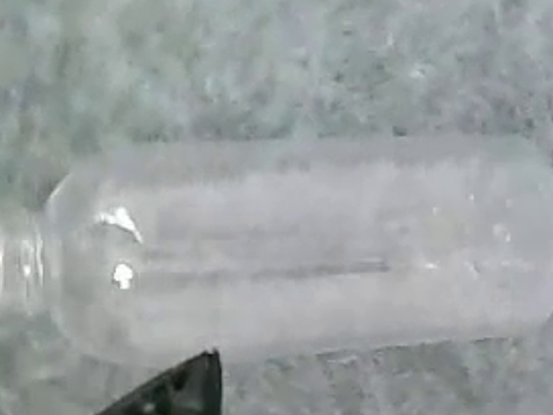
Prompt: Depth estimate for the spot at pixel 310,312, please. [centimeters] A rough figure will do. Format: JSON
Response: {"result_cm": 21}

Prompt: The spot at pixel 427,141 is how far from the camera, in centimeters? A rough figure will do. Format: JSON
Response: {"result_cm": 21}

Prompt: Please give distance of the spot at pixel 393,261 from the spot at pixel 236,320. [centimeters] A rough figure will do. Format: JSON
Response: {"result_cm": 4}

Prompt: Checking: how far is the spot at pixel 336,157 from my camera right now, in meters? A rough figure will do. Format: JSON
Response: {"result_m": 0.21}

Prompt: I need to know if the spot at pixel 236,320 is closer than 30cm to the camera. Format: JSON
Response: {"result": true}

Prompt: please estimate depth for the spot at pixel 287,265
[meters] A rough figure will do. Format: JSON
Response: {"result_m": 0.20}

